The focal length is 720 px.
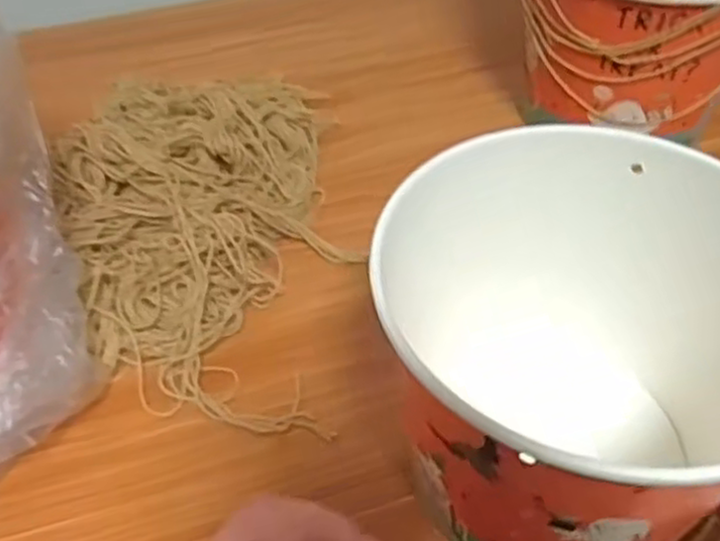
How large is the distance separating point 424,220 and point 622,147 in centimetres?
9.7

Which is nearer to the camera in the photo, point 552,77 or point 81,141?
point 81,141

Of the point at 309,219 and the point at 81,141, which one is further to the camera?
the point at 309,219

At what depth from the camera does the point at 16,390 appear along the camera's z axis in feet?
1.077

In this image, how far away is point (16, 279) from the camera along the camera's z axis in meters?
0.336

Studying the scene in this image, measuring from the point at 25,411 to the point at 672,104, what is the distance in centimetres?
41.2

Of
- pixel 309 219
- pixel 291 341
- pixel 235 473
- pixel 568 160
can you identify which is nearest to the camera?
pixel 568 160

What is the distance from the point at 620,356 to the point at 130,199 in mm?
286

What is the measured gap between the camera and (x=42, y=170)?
34.9 cm

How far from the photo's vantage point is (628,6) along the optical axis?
0.413m

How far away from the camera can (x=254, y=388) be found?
1.260 feet

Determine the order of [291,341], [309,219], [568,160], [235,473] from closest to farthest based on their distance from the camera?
[568,160]
[235,473]
[291,341]
[309,219]

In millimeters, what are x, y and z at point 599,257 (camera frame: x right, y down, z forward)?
(109, -6, 335)

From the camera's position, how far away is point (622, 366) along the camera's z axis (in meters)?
0.348

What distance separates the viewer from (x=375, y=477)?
0.356 meters

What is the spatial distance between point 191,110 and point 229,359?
0.168 metres

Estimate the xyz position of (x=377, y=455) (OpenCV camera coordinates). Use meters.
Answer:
(0.008, 0.091, 0.361)

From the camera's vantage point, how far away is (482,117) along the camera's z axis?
1.778 feet

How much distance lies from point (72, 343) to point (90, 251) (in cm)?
7.9

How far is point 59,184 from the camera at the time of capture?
1.395 ft

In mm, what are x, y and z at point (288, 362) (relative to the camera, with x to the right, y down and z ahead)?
(-39, 50, 397)
